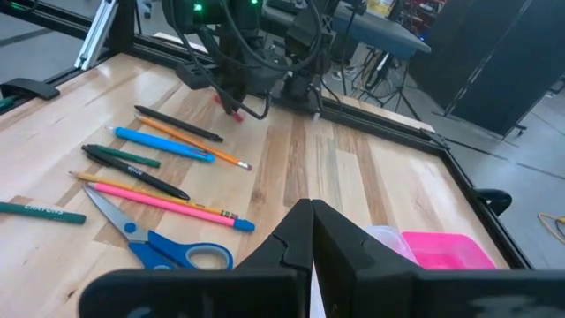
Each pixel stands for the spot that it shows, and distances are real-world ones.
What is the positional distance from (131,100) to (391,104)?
3.38m

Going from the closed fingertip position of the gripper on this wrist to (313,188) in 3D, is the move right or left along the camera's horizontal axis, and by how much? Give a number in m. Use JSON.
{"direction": "right", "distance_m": 0.035}

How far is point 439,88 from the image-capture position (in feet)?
12.65

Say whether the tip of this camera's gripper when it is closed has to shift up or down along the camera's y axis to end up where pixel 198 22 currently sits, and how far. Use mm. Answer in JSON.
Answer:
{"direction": "up", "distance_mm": 188}

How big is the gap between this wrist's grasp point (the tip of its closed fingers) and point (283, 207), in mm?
272

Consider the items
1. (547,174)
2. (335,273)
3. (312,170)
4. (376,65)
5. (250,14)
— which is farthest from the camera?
(547,174)

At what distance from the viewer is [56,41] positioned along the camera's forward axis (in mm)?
2227

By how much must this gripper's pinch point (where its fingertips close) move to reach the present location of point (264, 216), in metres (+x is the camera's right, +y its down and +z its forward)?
(-0.034, 0.051, 0.245)

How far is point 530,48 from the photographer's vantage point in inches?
123.97

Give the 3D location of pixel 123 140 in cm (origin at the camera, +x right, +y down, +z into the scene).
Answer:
(-21.2, -2.6, 37.9)

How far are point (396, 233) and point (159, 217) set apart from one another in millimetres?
275

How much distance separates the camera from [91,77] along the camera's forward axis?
46.8cm

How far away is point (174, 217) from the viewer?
311 mm

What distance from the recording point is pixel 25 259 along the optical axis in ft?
0.77

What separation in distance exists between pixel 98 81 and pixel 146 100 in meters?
0.08

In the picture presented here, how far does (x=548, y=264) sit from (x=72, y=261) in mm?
2741

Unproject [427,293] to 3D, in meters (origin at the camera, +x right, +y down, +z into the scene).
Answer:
(0.018, 0.017, 0.036)

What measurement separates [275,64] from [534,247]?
2.60m

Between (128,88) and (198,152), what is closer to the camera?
(198,152)

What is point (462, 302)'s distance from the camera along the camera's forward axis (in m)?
0.04

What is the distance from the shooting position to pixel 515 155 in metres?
3.43

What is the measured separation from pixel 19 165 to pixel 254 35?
318 millimetres

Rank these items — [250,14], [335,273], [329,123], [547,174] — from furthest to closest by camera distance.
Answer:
1. [547,174]
2. [329,123]
3. [250,14]
4. [335,273]

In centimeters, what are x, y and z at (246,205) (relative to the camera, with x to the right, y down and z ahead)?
(-4.5, 5.6, 36.0)

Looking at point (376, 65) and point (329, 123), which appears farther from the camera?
point (376, 65)

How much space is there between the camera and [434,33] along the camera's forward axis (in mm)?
4037

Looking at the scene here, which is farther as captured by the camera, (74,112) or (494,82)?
(494,82)
